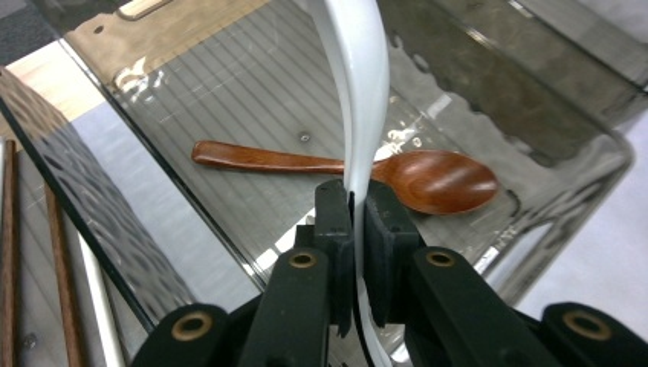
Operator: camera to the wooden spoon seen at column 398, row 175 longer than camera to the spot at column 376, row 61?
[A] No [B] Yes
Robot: B
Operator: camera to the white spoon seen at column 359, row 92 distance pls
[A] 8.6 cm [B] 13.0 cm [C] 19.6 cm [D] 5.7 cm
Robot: A
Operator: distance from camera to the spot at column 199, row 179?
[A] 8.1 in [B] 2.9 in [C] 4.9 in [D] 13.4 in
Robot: A
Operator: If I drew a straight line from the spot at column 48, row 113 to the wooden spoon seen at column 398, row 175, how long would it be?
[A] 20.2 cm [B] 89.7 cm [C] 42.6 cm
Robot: A
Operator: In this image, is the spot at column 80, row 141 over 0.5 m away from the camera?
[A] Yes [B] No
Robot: B
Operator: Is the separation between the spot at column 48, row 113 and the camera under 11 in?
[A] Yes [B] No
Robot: A
